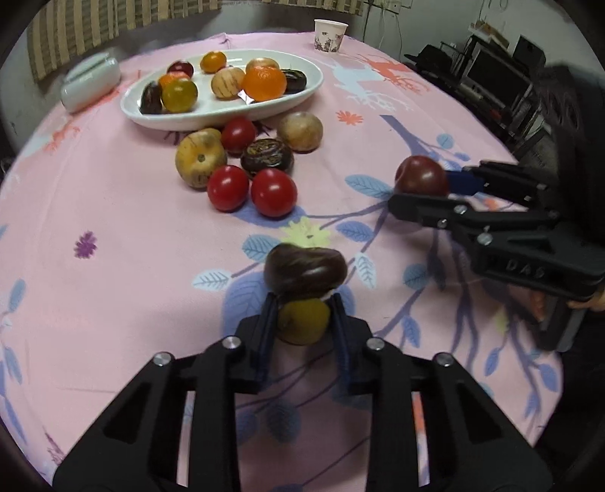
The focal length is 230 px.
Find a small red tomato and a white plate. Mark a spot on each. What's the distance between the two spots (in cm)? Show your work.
Small red tomato: at (274, 193), depth ≈ 14.0 cm
White plate: at (211, 111), depth ≈ 15.5 cm
Gap in the image plane ≈ 9.3 cm
Depth gap = 15.5 - 14.0 = 1.5 cm
Total distance = √(gap in the image plane² + depth gap²) = √(9.3² + 1.5²) = 9.4 cm
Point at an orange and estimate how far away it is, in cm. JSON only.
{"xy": [263, 82], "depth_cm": 19.4}
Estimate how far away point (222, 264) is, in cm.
13.5
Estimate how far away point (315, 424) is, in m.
0.092
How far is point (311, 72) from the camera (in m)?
0.250
